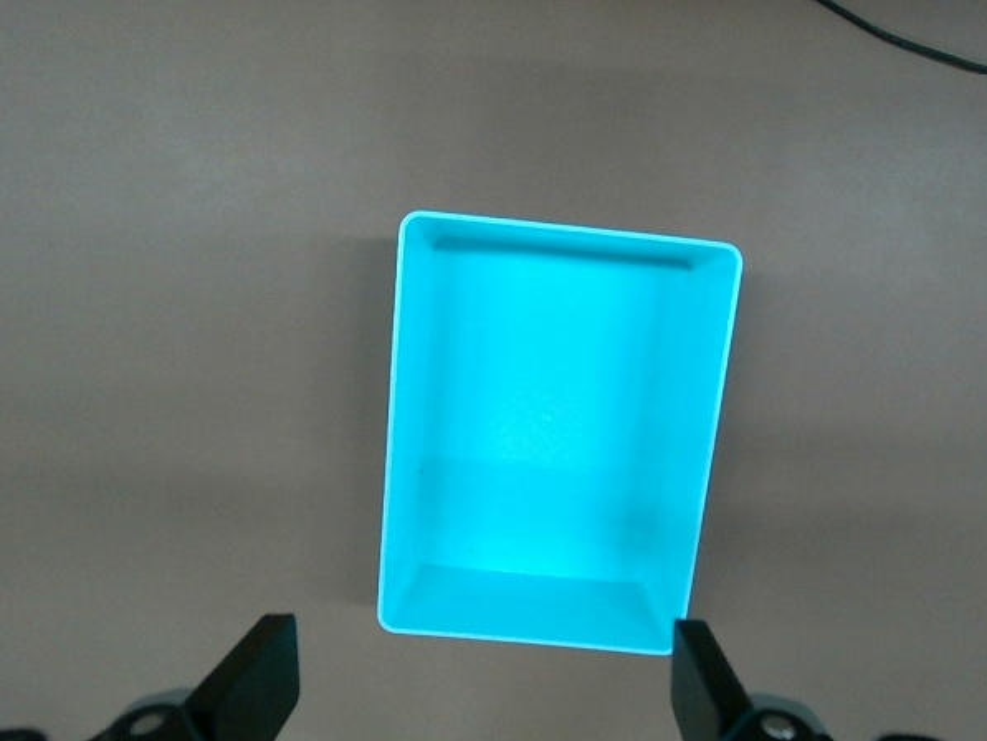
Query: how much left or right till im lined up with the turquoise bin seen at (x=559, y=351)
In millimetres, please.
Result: 37 millimetres to the right
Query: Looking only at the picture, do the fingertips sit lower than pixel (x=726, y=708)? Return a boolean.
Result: False
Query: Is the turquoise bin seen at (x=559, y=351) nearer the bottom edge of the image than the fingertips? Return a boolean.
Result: False
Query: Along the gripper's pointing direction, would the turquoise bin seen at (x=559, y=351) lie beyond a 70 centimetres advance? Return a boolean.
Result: False
